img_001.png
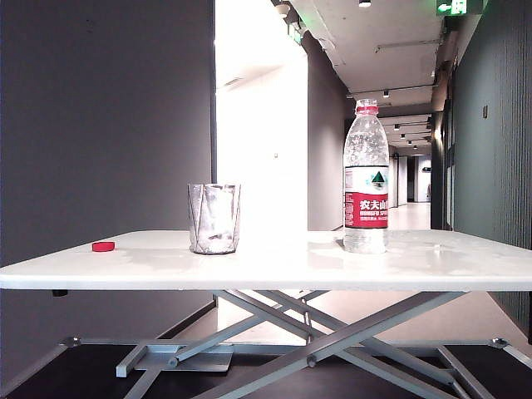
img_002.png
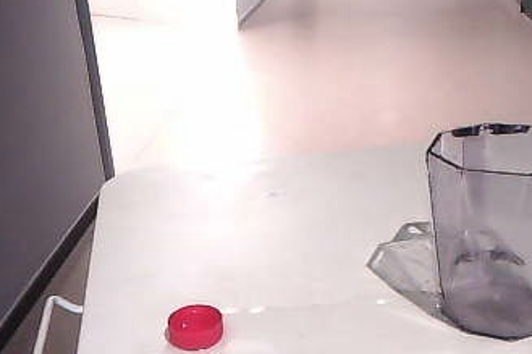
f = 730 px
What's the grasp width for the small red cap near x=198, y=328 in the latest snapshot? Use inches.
1.4 inches.

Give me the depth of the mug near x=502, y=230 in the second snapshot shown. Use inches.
15.2 inches.

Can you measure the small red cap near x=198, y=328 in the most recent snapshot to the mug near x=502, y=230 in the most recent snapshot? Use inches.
7.2 inches.

